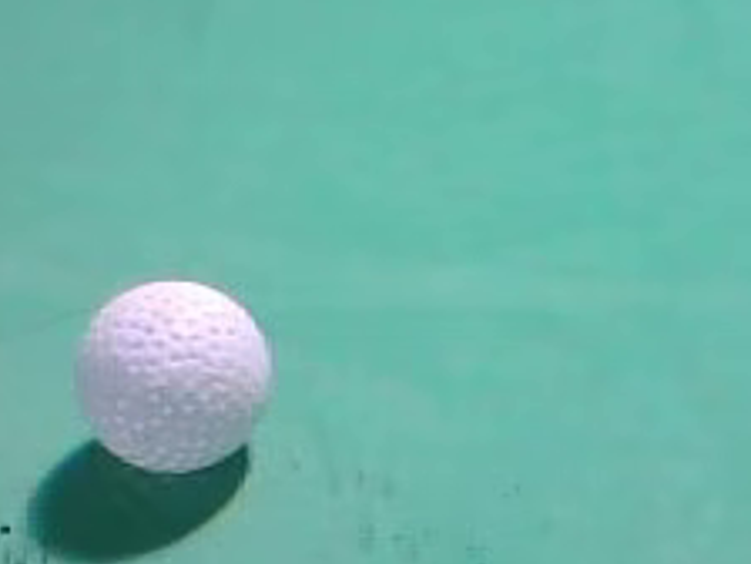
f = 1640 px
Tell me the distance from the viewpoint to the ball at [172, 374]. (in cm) That's 32.1 centimeters.
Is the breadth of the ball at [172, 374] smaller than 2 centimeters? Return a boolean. False
